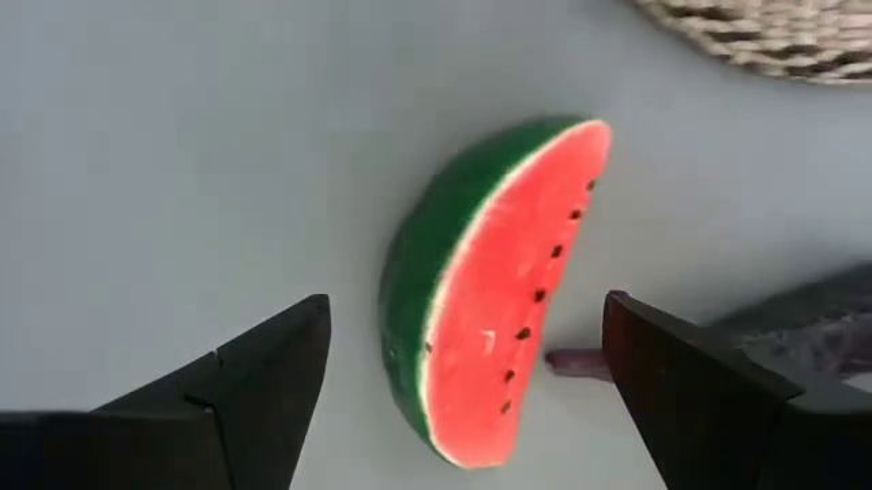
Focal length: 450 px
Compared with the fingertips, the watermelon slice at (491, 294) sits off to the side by 8 mm to the right.
